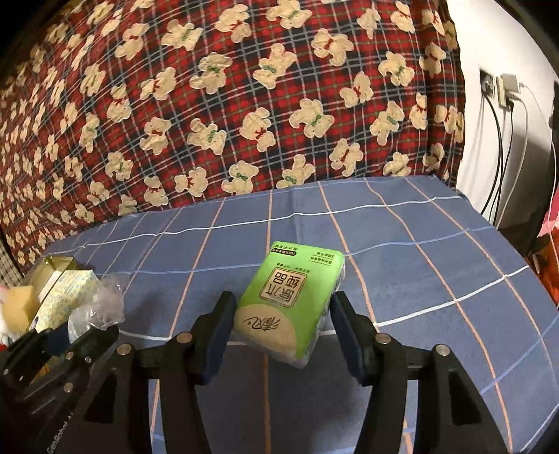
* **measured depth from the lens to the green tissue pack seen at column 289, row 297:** 0.111 m
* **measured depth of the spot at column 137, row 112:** 0.268 m
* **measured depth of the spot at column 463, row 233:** 0.215 m
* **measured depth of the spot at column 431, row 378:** 0.051 m
